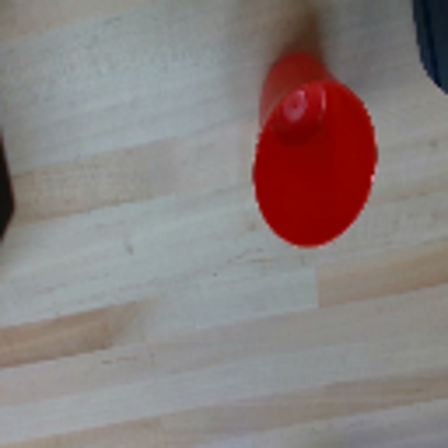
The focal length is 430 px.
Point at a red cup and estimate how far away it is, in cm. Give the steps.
Position in the image: (316, 169)
Opposite edges: (257, 150), (376, 150)
Apparent size = 376 − 257 = 119 px
Physical size ≈ 8.5 cm
Distance = focal length × physical size / apparent size = 430 × 8.5 / 119 = 30.7 cm
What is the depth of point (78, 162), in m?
0.352
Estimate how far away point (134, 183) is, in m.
0.358
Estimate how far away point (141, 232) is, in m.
0.372
